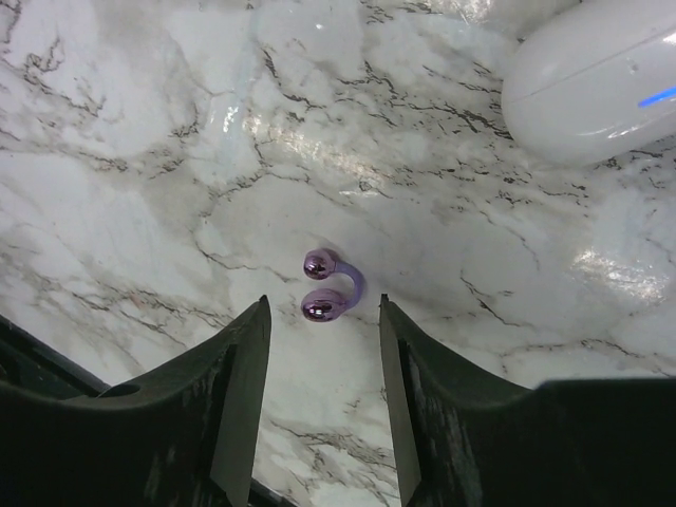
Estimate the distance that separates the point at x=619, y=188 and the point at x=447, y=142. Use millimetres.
55mm.
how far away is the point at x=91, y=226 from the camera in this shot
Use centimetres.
23.0cm.
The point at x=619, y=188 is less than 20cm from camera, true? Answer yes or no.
Yes.
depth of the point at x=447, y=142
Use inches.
5.6in.
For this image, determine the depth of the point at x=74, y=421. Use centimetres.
4.3cm.
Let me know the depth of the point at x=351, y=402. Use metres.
0.207m.
